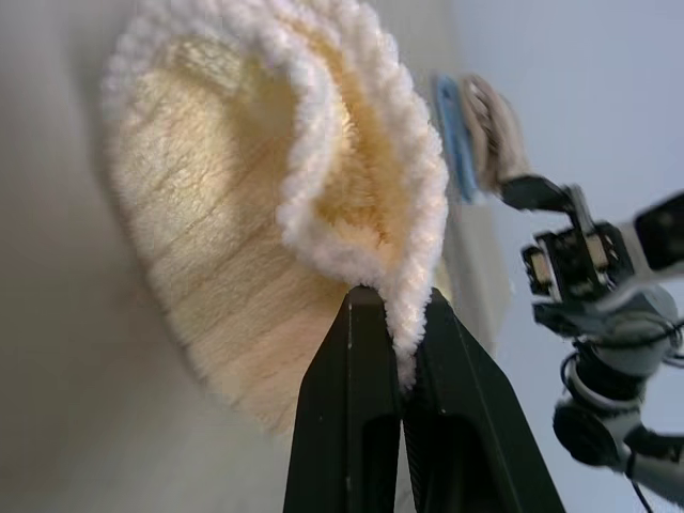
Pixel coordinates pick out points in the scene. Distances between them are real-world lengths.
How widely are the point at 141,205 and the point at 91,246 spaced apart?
18mm

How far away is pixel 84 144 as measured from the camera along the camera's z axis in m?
0.116

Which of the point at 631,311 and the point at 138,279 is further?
the point at 631,311

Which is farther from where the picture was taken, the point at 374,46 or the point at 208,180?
the point at 208,180

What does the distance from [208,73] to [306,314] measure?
0.060 m

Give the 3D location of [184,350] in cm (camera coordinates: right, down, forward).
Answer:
(-4.8, 2.8, 12.9)

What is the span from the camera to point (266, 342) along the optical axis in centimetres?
11.7

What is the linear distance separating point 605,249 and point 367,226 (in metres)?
0.255

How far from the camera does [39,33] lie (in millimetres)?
109

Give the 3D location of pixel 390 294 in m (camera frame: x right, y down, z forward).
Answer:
(0.008, 0.006, 0.072)

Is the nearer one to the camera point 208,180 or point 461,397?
point 461,397

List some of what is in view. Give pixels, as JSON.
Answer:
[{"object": "towel", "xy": [267, 213]}]

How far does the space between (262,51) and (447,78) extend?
473 millimetres

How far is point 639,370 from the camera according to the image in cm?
34.4

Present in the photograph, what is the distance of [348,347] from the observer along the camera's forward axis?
0.067m

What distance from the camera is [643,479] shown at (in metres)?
0.374

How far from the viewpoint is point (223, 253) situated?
0.379ft

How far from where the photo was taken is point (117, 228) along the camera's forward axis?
0.389 feet
